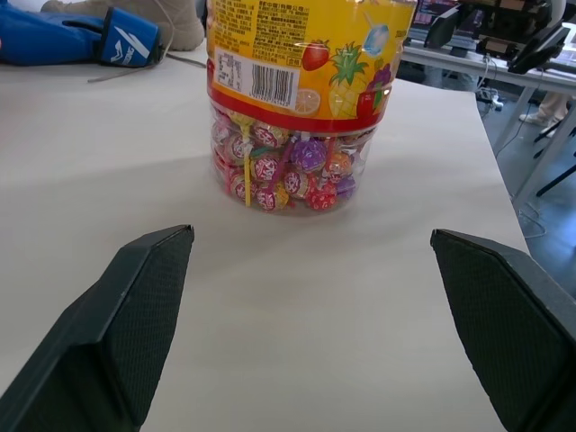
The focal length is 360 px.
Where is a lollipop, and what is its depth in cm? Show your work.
Position in the image: (271, 135)
Edges: (252, 130), (285, 140)
Span in pixels = √((285 - 252)² + (140 - 130)²) = 34 px
Actual span ≈ 2.4 cm
Distance = focal length · actual span / span in pixels = 360 · 2.4 / 34 = 25.4 cm
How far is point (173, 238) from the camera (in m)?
0.086
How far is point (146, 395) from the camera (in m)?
0.070
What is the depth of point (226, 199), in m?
0.291
